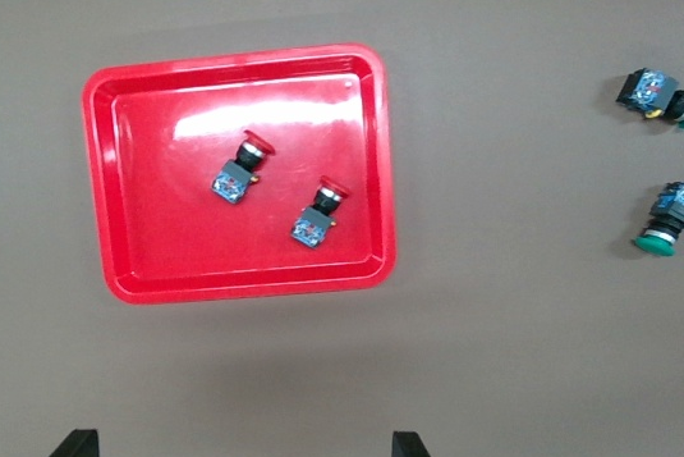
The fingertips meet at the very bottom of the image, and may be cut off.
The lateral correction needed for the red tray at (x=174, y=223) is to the left.
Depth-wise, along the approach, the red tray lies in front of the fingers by 16.7 inches.
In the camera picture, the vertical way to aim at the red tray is up.
